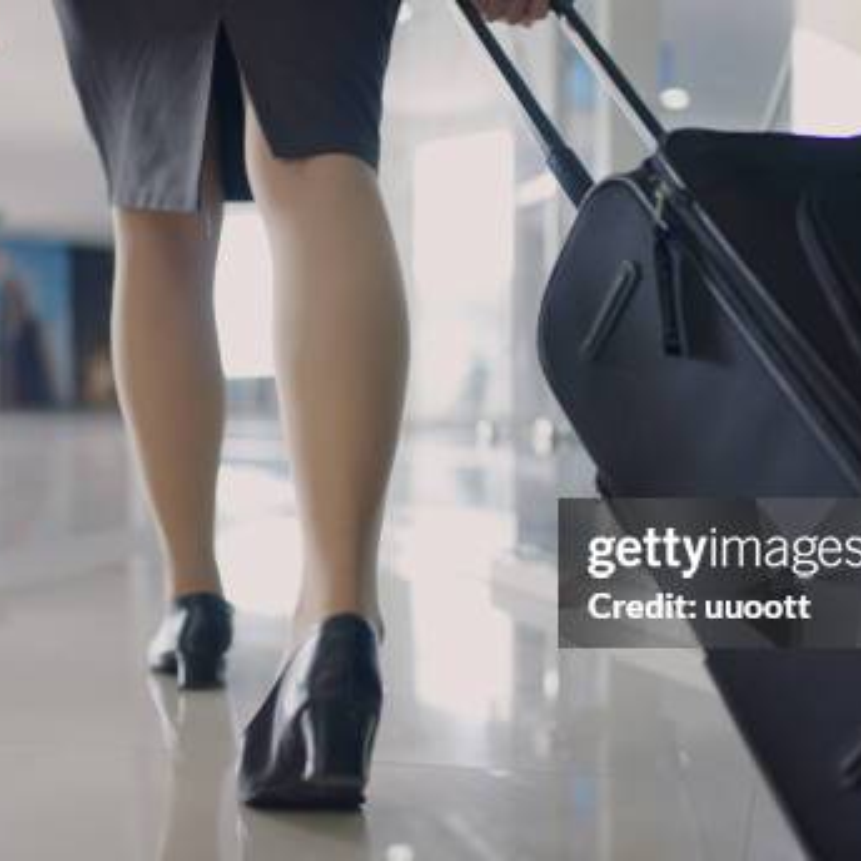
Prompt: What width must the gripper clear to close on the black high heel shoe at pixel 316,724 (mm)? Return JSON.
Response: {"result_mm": 78}

